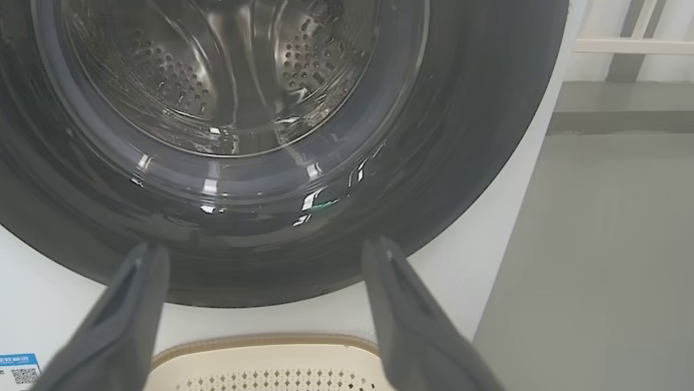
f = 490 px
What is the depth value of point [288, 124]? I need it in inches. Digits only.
18.0
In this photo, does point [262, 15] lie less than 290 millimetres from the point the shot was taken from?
Nope.
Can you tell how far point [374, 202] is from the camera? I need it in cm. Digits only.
44.3
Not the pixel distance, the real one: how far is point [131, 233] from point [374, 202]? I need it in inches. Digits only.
8.3
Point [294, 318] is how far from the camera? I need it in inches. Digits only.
21.6
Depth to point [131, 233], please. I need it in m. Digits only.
0.409
